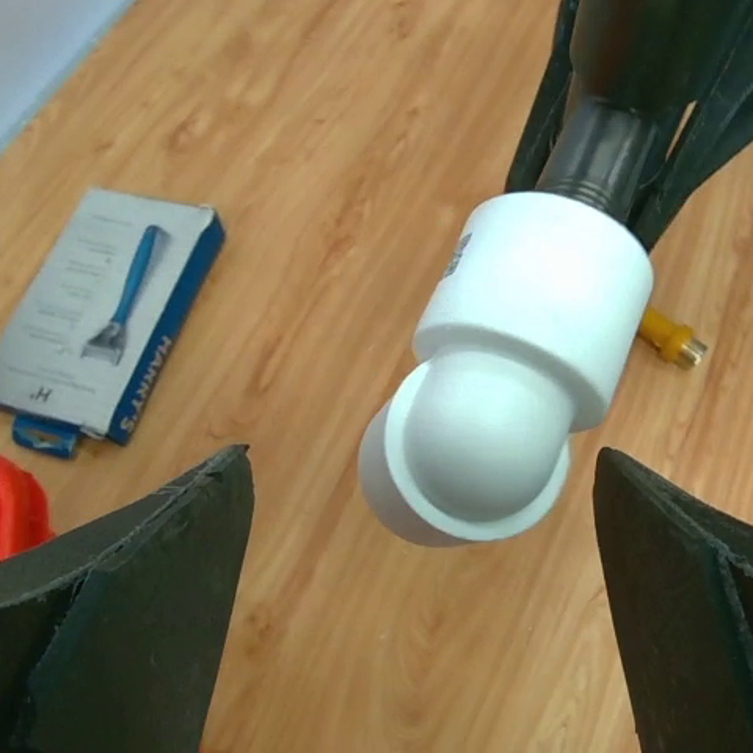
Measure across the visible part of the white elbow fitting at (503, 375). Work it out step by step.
True size ≈ 3.4 cm
Opposite edges: (415, 333), (598, 421)
Size in the image = √((598 - 415)² + (421 - 333)²) = 203 px
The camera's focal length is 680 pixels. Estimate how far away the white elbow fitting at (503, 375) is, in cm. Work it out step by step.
Depth = focal length × true size / size in the image = 680 × 3.4 / 203 = 11.4 cm
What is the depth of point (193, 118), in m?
0.61
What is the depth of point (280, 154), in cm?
58.4
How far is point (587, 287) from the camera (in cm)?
10.7
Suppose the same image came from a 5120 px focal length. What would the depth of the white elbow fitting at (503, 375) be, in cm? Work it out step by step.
Depth = focal length × true size / size in the image = 5120 × 3.4 / 203 = 85.8 cm
